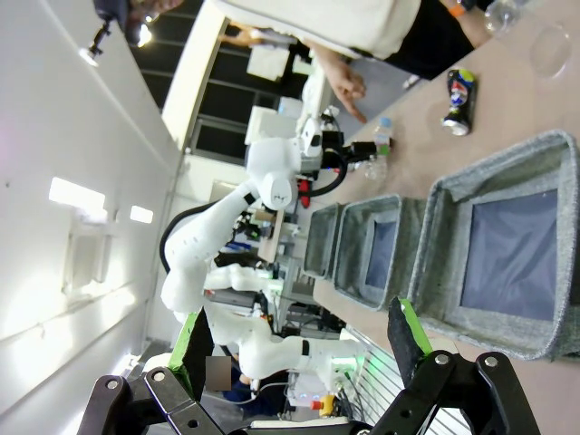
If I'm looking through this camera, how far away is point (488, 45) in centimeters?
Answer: around 45.5 centimetres
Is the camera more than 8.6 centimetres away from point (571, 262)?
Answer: yep
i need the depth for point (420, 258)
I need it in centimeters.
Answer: around 47.5 centimetres
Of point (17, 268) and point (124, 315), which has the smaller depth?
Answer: point (17, 268)
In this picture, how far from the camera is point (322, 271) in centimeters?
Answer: around 115.4 centimetres
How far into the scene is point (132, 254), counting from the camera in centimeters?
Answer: around 429.4 centimetres
